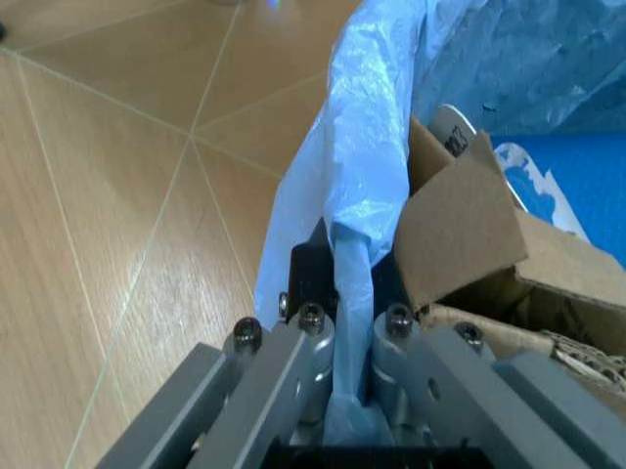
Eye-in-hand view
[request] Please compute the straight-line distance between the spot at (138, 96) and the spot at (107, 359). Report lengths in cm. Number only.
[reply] 22.2
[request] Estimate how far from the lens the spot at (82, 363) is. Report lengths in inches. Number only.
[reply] 11.7
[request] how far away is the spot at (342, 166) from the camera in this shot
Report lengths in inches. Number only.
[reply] 3.8
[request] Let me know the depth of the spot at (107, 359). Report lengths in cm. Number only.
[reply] 30.2
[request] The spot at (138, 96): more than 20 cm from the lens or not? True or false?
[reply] true
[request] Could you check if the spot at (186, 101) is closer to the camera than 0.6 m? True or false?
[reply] true
